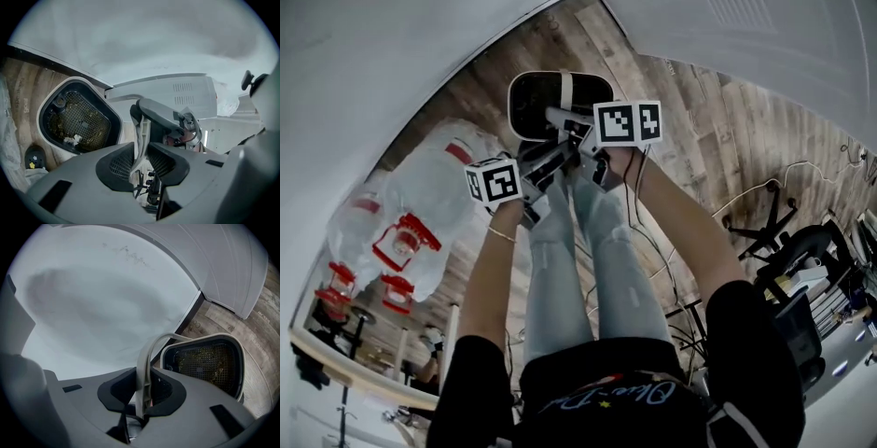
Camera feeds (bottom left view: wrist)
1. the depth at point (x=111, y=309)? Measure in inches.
It's about 8.7 inches away.
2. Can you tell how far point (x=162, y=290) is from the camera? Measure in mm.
Somewhere near 229 millimetres.
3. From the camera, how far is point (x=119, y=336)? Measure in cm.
The camera is 30.7 centimetres from point (x=119, y=336).
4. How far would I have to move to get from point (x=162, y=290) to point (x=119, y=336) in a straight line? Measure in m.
Around 0.276 metres.
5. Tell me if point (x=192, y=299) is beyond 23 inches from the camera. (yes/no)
no
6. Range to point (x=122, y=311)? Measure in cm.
24.0 centimetres or so.
